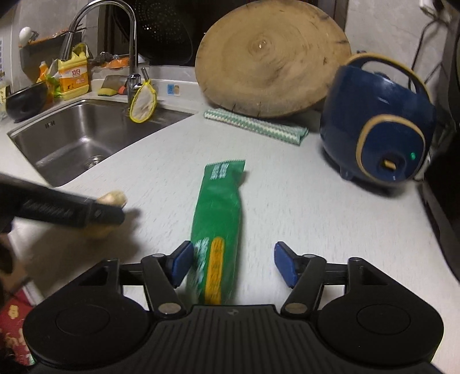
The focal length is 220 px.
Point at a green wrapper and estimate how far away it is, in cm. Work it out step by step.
Location: (218, 211)
Opposite edges: (192, 228), (238, 233)
Span in pixels = √((238 − 192)² + (233 − 228)²) = 46 px
Real span ≈ 3.6 cm
Distance from the camera = focal length × real span / span in pixels = 220 × 3.6 / 46 = 17.2 cm
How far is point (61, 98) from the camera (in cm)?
67.6
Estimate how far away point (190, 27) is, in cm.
45.6
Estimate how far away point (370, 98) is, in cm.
23.4
